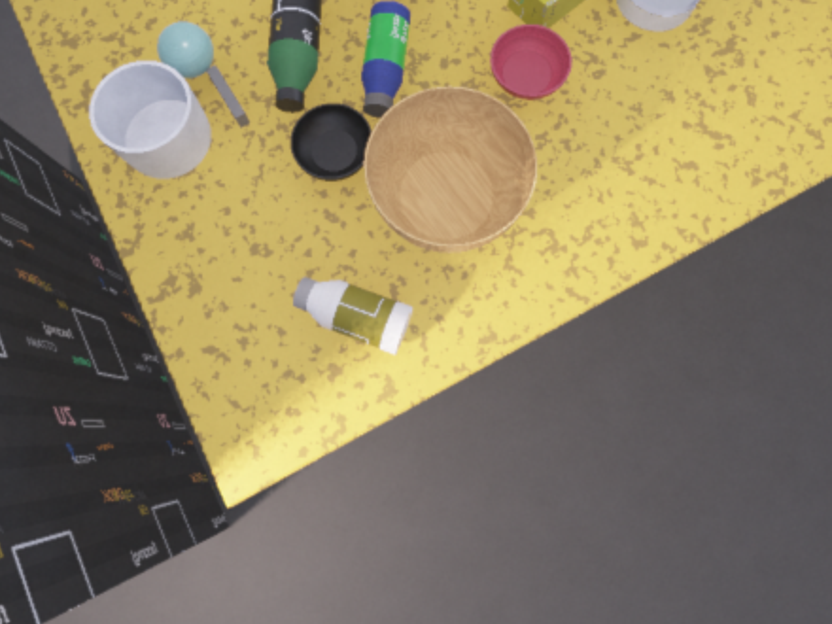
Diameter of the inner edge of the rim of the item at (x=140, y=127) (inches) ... 3.5
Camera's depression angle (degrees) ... 80
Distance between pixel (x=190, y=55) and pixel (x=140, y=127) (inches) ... 3.7
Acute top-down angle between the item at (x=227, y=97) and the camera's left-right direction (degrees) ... 58
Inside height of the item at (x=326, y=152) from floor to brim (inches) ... 0.9
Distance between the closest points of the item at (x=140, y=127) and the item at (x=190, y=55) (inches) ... 0.5
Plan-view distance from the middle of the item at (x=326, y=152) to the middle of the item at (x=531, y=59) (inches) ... 8.7
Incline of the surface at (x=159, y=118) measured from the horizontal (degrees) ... 0
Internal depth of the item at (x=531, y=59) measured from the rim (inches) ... 1.0
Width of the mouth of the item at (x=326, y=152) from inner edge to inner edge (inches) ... 3.1
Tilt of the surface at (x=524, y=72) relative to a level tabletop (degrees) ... 0
